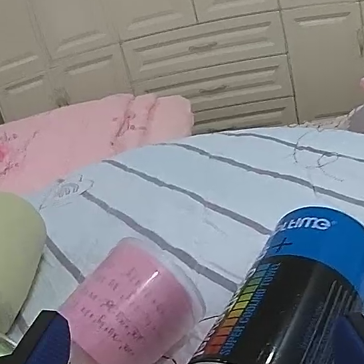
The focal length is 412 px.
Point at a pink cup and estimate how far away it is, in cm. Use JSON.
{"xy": [131, 315], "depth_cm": 19.8}
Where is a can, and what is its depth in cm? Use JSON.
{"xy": [290, 335], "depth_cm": 15.0}
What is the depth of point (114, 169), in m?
0.481
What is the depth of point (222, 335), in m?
0.158
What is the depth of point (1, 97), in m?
2.077
